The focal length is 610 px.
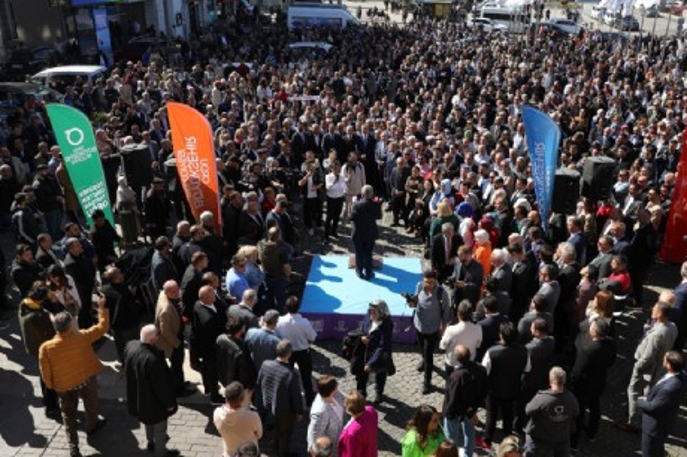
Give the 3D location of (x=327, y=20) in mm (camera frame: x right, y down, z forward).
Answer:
(-1023, -13632, 39542)

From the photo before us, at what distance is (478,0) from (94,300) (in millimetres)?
75447

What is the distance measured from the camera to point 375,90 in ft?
71.2

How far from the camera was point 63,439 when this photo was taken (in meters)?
6.98

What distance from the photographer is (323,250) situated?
38.5 feet

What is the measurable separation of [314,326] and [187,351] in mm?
1813

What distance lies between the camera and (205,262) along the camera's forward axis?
7782 millimetres

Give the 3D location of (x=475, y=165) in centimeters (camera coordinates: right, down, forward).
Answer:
(256, -123, 1175)

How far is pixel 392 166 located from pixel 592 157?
156 inches

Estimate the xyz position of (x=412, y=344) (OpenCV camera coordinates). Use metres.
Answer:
(1.00, 1.65, 8.82)

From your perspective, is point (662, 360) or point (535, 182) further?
point (535, 182)

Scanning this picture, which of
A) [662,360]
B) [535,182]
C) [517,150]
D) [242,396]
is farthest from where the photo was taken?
[517,150]

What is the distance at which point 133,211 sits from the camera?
10.9m

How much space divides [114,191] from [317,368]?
21.1ft

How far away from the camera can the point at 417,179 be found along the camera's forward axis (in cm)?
1200

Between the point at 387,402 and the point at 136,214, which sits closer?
the point at 387,402

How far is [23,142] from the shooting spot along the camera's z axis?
13.7 m

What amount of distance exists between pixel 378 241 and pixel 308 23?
102 ft

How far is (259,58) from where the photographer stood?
90.2 feet

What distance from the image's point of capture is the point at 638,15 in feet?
212

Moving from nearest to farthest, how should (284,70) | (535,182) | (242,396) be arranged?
(242,396)
(535,182)
(284,70)

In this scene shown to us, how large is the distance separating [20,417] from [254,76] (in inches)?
642

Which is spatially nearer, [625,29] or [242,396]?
[242,396]
